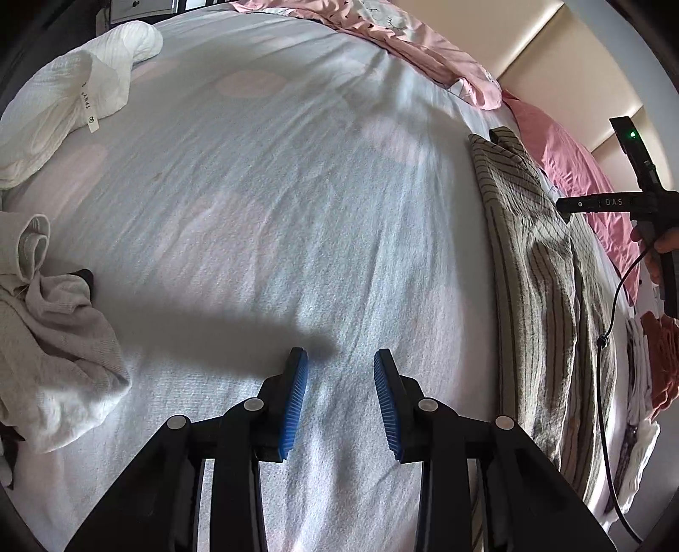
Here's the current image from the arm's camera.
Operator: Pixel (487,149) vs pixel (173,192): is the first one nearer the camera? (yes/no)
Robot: No.
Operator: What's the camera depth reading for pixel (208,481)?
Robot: 9.0 centimeters.
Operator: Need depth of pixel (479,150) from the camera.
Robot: 25.2 centimeters.
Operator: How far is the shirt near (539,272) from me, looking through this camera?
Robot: 19.2 centimeters.
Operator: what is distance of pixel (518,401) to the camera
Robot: 13.9 centimeters.
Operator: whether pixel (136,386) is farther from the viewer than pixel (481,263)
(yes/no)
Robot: No.
